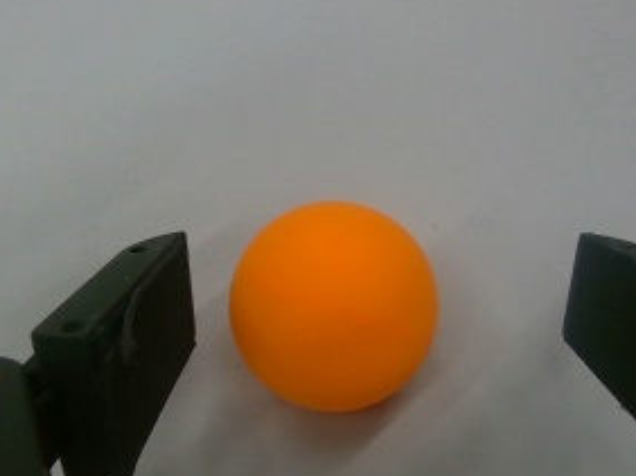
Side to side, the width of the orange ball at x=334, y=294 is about 3.8 centimetres.
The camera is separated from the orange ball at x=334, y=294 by 8.3 centimetres.
